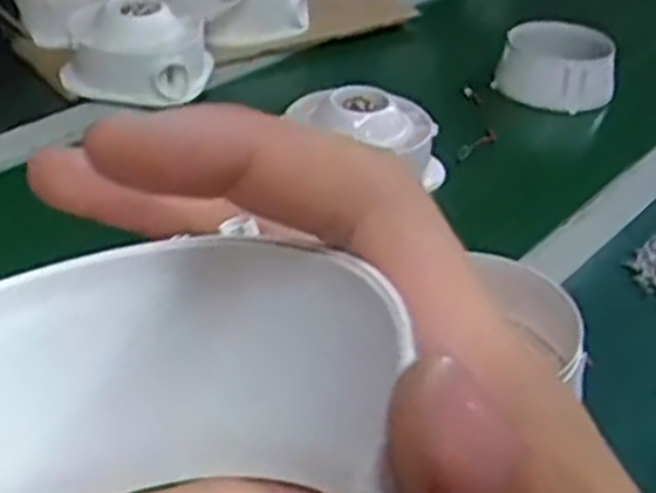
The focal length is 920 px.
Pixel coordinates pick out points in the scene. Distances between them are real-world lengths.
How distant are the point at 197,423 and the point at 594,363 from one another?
47.8 centimetres

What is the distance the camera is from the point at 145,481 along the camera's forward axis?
19.1cm

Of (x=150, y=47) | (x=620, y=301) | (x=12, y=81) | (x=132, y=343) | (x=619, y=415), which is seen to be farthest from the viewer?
(x=12, y=81)

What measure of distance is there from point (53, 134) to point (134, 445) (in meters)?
0.711

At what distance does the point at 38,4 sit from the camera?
97.8 centimetres

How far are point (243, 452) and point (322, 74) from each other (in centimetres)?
99.5

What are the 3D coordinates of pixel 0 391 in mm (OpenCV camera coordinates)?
(-64, 29, 182)

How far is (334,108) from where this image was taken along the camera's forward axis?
2.611 ft

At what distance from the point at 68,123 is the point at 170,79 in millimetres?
103

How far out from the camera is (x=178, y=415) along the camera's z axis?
19.0 centimetres

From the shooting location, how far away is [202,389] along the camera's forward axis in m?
0.189

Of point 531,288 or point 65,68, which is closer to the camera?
point 531,288

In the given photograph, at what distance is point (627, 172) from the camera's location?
0.990m

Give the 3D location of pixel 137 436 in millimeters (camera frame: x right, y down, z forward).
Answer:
(-39, 39, 190)

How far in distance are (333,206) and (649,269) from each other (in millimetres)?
601

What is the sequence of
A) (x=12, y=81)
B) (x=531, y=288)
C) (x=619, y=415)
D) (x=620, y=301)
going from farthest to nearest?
1. (x=12, y=81)
2. (x=620, y=301)
3. (x=619, y=415)
4. (x=531, y=288)

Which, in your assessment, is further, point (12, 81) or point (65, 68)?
point (12, 81)

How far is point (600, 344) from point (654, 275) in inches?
3.53

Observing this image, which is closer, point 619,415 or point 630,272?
point 619,415

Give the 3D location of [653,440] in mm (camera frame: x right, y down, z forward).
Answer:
(206, 123, 572)

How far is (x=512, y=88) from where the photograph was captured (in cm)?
97.5

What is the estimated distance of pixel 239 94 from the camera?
1145 millimetres

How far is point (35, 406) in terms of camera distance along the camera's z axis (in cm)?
18.5
